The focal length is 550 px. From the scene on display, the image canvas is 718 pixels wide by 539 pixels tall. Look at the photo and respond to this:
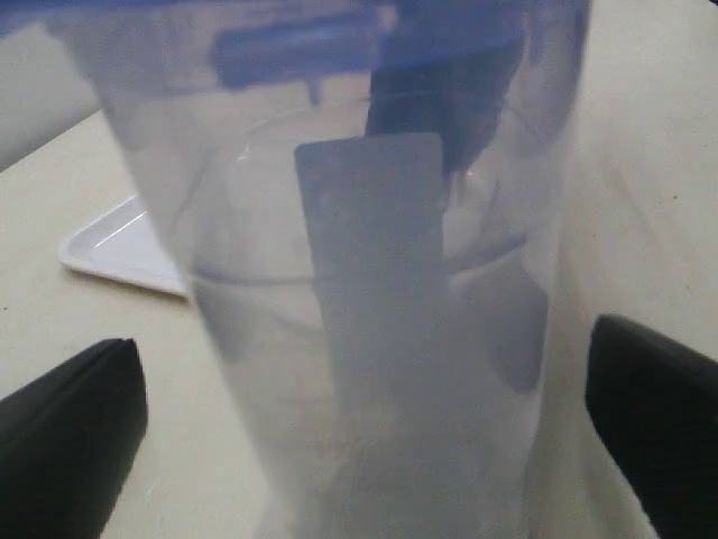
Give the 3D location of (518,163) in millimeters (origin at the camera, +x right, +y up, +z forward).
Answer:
(104, 52, 356)

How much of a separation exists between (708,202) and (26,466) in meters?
0.33

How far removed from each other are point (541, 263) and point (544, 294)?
0.96 inches

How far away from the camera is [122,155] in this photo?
0.49 m

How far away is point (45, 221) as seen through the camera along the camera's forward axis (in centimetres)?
41.3

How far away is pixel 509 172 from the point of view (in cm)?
34.8

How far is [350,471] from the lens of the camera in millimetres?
197

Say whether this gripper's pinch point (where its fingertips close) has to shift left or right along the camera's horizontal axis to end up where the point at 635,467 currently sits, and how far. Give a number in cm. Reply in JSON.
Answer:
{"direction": "right", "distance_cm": 5.0}

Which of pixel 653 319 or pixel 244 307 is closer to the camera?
pixel 653 319

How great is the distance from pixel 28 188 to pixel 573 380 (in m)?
0.46

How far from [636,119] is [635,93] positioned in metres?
0.05

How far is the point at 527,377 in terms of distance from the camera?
0.22 m

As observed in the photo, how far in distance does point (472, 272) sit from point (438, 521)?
0.13m

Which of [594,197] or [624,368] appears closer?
[624,368]

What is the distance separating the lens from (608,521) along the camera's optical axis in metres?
0.17

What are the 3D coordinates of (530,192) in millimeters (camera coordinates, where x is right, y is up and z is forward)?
(104, 31, 332)

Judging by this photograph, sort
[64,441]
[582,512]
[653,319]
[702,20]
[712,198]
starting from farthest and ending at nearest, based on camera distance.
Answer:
[702,20], [712,198], [653,319], [582,512], [64,441]

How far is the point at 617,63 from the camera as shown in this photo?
50.5 centimetres

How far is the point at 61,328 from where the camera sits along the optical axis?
296 millimetres

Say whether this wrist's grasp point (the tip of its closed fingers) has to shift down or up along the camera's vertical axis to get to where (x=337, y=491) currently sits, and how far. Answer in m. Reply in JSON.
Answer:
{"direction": "down", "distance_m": 0.053}

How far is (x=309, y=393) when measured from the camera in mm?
229

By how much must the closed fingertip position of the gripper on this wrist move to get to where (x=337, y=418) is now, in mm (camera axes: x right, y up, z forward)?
(-9, -36, 97)

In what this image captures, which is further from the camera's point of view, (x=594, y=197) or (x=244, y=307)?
(x=594, y=197)

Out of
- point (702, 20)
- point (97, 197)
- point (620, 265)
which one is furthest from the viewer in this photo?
point (702, 20)

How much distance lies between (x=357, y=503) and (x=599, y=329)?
11.1 centimetres

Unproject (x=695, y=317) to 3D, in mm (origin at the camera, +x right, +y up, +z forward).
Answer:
(141, -31, 233)

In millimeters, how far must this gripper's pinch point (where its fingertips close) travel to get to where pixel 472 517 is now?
87
